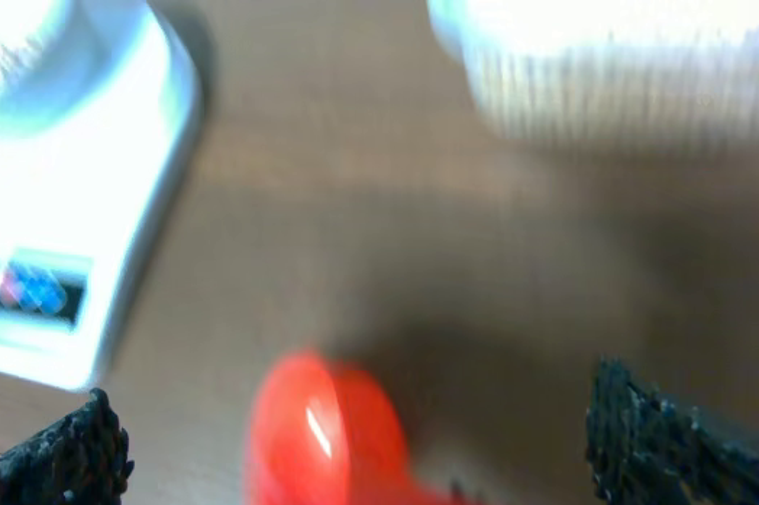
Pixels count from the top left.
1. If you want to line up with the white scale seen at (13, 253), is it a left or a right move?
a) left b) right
a) left
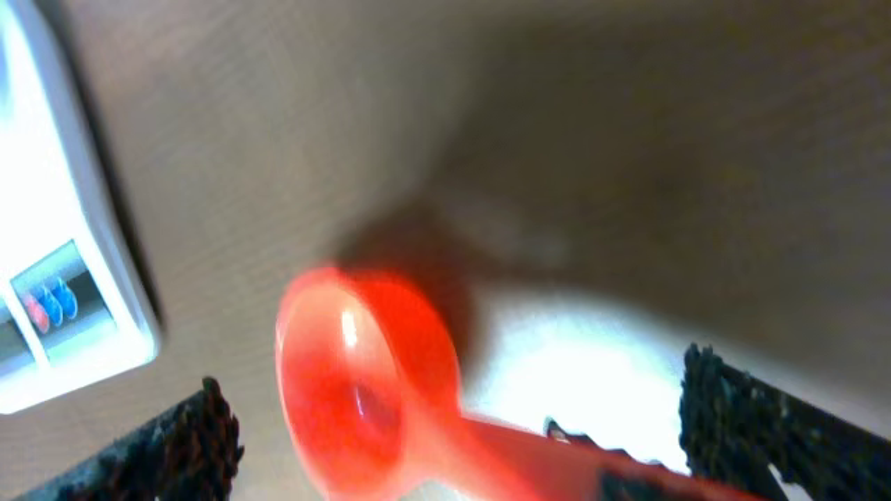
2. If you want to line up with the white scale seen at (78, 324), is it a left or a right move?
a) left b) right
a) left
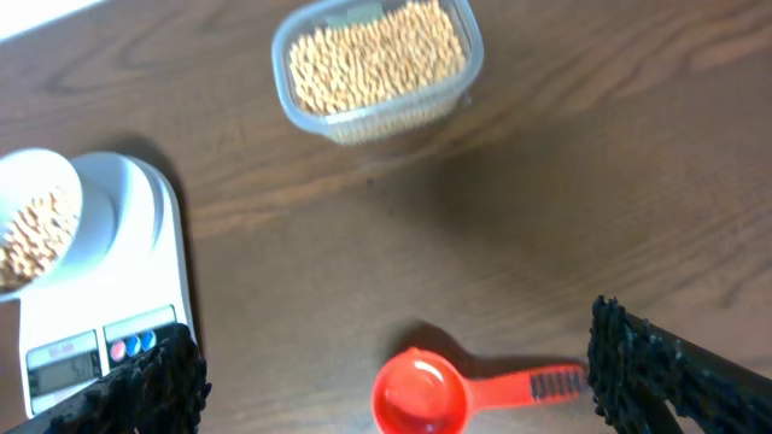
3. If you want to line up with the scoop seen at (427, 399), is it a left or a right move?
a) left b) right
b) right
